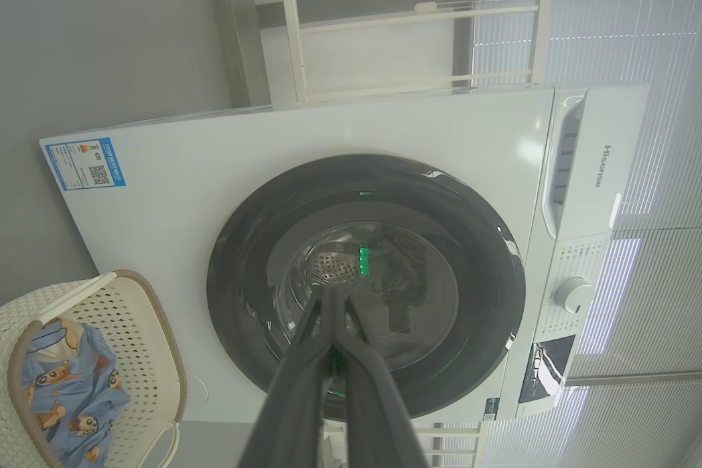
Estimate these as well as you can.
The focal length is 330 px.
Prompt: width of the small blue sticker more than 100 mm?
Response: Nope.

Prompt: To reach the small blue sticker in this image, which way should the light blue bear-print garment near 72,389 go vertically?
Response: Up.

